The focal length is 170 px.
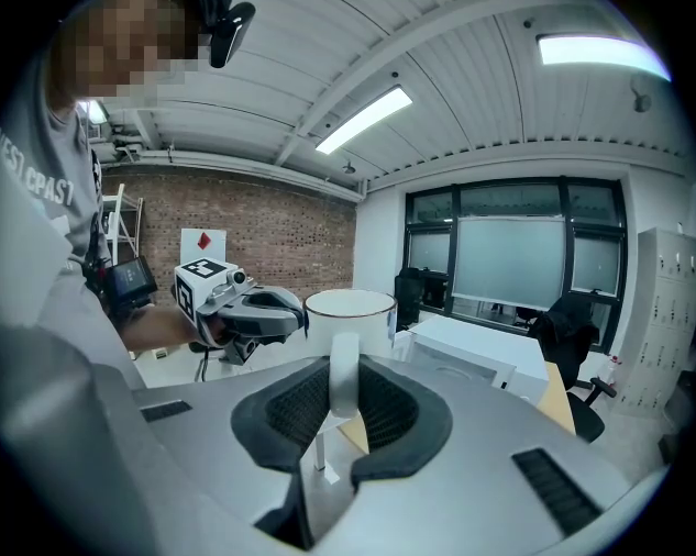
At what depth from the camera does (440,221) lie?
103.39 inches

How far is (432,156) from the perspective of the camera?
211.1 centimetres

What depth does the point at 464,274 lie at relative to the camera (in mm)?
2400

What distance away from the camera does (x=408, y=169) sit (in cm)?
255.2

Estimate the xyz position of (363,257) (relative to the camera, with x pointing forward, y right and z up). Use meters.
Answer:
(3.663, 0.341, 0.452)

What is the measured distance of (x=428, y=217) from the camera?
2.883m

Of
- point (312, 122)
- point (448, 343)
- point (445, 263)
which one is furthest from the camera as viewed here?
point (445, 263)

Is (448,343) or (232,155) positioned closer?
(448,343)

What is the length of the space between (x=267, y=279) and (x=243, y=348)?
2820mm

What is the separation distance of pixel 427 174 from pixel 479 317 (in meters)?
2.476

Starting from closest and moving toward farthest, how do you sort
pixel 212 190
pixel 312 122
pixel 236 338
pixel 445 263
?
pixel 236 338, pixel 312 122, pixel 212 190, pixel 445 263

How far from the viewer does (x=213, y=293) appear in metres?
0.182

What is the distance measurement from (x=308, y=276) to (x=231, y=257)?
1.428m

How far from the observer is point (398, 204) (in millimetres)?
2943

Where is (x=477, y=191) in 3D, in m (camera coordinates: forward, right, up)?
(2.153, 2.144, 1.410)

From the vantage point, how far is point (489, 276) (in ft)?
6.911

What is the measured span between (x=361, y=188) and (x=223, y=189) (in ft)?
8.555

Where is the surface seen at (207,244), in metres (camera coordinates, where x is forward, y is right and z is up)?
(1.584, -1.648, 0.386)

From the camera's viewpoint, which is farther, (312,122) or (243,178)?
(243,178)

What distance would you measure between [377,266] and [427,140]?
2360 mm

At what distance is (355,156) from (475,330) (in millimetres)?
2876

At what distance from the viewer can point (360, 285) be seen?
377.3cm
